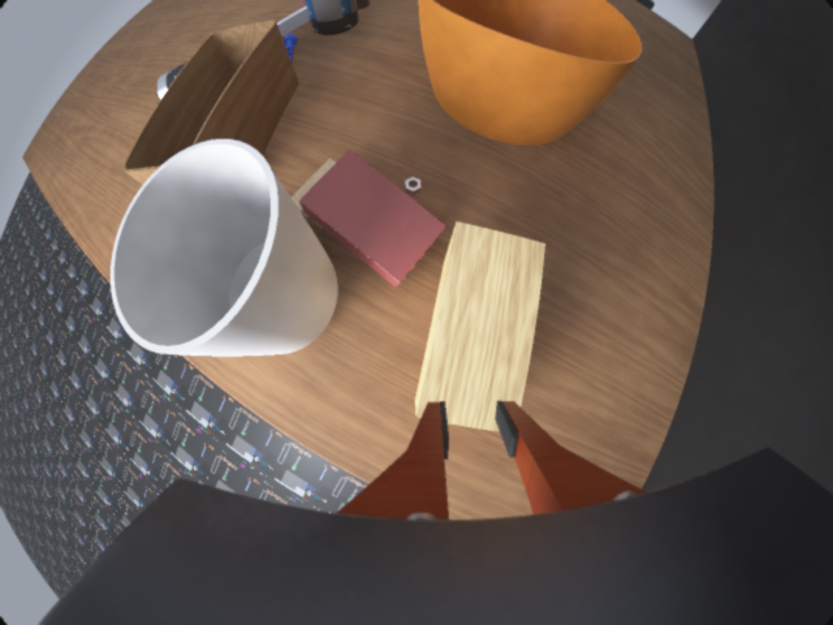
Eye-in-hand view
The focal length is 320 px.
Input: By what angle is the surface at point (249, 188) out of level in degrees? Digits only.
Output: 89
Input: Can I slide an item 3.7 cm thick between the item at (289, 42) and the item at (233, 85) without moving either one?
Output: No
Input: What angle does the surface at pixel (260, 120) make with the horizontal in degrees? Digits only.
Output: 90
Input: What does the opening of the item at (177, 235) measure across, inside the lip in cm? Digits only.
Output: 10.5
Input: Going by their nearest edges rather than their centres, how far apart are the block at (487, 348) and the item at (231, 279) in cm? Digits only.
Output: 7.4
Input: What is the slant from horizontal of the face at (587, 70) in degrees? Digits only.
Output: 89
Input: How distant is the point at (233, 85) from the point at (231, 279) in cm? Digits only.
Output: 17.1
